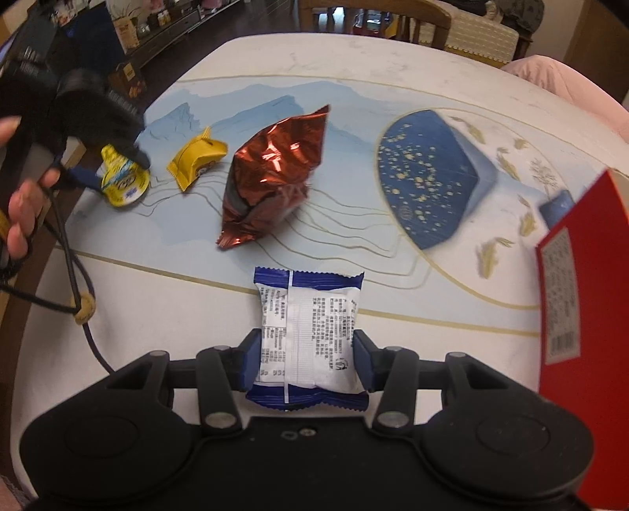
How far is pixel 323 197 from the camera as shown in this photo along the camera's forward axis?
230 millimetres

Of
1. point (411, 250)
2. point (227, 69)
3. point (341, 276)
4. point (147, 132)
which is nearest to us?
point (341, 276)

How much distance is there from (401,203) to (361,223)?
41 millimetres

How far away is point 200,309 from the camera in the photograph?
193 millimetres

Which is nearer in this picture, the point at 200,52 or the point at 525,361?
the point at 525,361

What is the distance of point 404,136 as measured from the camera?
0.26 m

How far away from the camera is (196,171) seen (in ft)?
0.78

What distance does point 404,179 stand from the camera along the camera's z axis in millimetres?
236

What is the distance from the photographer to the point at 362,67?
327mm

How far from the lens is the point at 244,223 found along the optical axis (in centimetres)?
19.1

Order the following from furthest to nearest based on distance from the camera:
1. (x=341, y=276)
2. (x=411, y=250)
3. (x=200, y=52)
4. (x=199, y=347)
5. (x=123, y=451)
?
1. (x=200, y=52)
2. (x=411, y=250)
3. (x=199, y=347)
4. (x=341, y=276)
5. (x=123, y=451)

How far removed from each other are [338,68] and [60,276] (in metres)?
0.41

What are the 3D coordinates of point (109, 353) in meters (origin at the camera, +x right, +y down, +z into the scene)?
(-0.152, 0.065, 0.179)

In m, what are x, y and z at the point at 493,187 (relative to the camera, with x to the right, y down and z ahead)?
(0.176, -0.077, 0.232)

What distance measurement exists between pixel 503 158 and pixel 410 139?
11.0 cm

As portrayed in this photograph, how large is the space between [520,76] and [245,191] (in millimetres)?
769

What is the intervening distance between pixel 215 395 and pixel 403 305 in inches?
5.91

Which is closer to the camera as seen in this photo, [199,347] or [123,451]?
[123,451]

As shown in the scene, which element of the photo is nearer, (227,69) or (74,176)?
(74,176)

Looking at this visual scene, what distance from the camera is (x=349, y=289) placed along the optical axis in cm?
15.0

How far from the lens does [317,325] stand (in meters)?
0.14

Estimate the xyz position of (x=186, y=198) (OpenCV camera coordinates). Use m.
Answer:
(-0.107, -0.061, 0.237)

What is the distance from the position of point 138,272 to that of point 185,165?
101 millimetres
